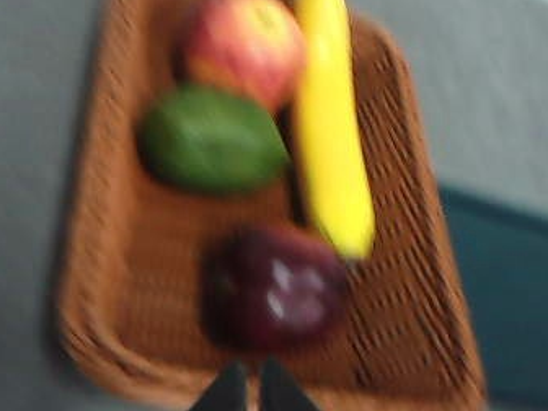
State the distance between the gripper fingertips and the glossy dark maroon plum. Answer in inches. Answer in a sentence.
Right now, the glossy dark maroon plum is 8.0 inches from the gripper tips.
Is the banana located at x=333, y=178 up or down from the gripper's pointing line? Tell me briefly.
Move down.
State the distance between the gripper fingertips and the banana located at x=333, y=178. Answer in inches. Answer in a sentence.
Right now, the banana is 11.3 inches from the gripper tips.
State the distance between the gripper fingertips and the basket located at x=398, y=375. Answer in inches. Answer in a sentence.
Right now, the basket is 10.2 inches from the gripper tips.
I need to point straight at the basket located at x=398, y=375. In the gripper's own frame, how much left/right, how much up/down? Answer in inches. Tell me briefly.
Shift 2.8 inches right and 5.4 inches down.
